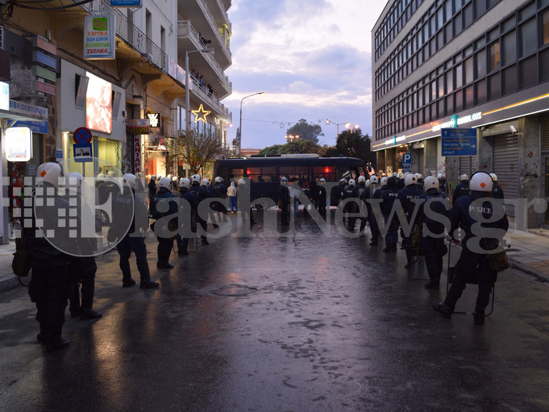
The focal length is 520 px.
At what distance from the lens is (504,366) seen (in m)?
4.93

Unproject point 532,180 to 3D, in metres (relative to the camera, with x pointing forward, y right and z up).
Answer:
(16.80, 8.29, 0.82)

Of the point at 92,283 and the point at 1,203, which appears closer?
the point at 92,283

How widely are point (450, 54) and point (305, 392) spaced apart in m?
24.8

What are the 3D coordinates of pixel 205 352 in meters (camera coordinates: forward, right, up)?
(5.34, -0.71, -1.50)

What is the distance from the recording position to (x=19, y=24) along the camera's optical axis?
14.7 meters

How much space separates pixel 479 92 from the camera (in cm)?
2200

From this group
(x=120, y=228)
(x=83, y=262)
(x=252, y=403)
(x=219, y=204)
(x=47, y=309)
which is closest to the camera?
(x=252, y=403)

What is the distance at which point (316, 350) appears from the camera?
541 cm

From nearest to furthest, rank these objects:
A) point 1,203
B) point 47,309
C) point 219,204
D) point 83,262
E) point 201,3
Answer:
point 47,309 < point 83,262 < point 1,203 < point 219,204 < point 201,3

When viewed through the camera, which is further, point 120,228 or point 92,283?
point 120,228

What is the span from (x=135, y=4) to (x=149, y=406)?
14452 millimetres

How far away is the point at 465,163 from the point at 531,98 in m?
8.77

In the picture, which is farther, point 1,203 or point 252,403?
point 1,203

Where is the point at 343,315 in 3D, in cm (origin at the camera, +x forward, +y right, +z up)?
(682, 90, -143)

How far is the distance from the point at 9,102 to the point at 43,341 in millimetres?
9377

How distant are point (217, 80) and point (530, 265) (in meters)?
39.9

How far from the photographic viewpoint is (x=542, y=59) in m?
16.1

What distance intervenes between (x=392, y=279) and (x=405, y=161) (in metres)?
19.3

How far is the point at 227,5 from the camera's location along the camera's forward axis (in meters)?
51.0

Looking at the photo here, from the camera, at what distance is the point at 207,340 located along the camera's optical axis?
18.9 ft

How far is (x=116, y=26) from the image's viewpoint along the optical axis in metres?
20.5

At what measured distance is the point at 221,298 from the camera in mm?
7887
